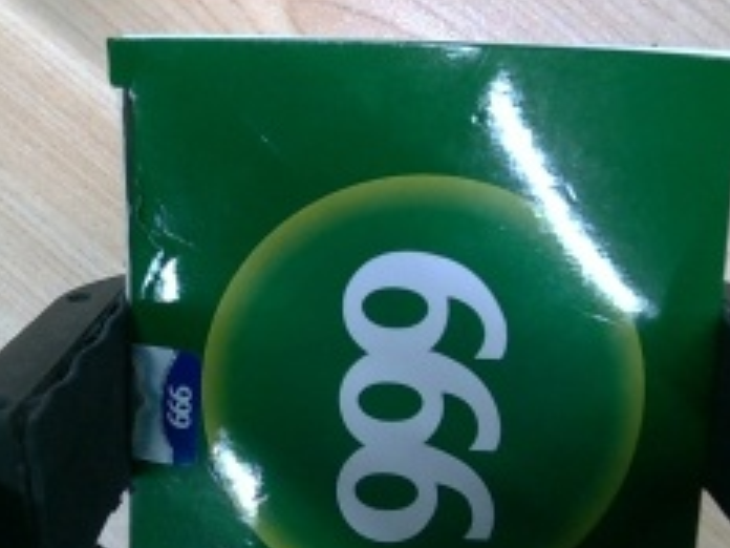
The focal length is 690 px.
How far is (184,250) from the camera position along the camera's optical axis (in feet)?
0.266

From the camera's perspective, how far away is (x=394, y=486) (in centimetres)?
8.4

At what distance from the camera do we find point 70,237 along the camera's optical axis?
160 millimetres

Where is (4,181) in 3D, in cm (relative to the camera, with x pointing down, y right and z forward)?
(-2.2, -8.5, 15.8)

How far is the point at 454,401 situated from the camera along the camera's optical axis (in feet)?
0.271

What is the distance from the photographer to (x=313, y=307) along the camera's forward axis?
0.081 metres

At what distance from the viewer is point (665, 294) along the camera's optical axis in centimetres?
8.1

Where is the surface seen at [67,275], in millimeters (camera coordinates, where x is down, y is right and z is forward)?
(0, -71, 161)

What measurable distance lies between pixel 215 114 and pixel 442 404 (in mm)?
43

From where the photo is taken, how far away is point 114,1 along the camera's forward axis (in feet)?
0.502

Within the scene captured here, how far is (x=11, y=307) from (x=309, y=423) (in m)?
0.111

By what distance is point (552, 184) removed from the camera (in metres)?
0.079

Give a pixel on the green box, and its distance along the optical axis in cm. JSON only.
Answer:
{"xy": [435, 329], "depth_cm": 8.2}

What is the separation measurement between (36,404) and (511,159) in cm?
5.6

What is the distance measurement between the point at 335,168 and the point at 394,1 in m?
0.089

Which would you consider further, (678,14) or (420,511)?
(678,14)
